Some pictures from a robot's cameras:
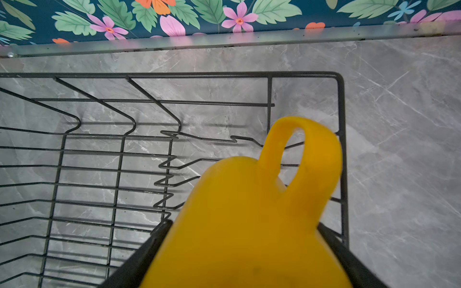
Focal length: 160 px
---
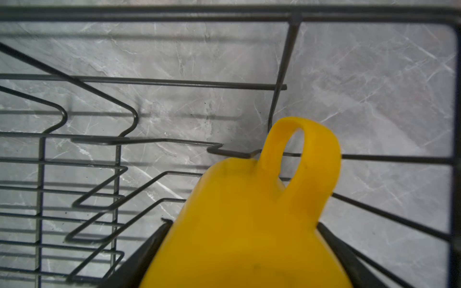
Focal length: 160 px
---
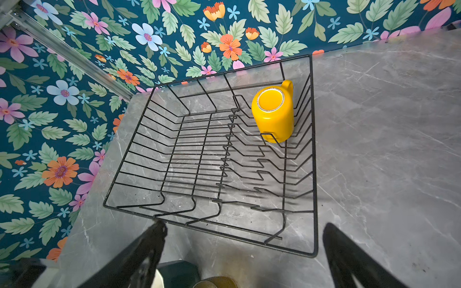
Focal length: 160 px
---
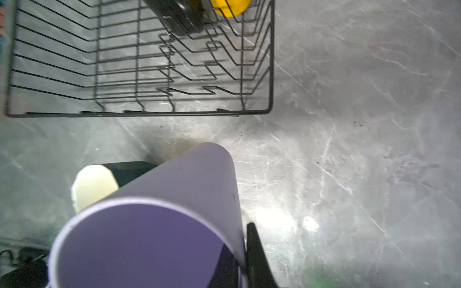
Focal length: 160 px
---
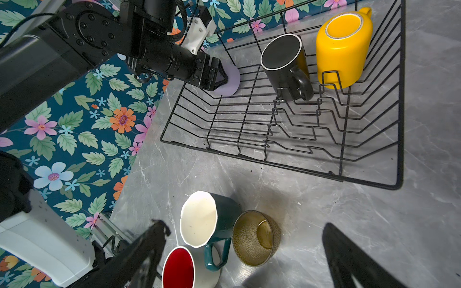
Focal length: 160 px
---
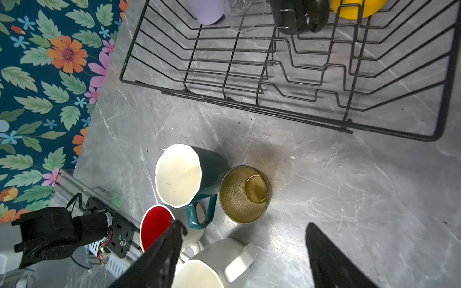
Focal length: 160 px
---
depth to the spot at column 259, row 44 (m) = 0.341
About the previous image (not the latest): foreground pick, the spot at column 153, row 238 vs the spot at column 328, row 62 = spot at column 153, row 238
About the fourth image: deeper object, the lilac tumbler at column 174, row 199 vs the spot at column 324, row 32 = spot at column 324, row 32
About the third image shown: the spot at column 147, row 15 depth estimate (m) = 0.462
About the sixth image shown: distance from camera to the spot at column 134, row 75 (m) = 0.489
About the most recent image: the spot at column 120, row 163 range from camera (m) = 0.445
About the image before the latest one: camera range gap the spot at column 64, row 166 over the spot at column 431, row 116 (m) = 0.295
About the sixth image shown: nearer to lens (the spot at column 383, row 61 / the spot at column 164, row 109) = spot at column 383, row 61
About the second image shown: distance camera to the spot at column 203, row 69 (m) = 0.171
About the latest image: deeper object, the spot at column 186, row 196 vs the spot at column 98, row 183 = spot at column 98, row 183
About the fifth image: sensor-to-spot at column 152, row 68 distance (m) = 0.284
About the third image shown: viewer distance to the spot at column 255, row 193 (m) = 0.368
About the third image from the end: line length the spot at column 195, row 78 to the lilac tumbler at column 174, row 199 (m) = 0.311
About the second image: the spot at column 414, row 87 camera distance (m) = 0.165
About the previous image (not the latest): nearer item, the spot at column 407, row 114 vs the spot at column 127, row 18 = spot at column 127, row 18
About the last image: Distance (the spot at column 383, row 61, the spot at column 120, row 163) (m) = 0.615
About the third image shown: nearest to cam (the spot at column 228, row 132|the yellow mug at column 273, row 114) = yellow mug at column 273, row 114
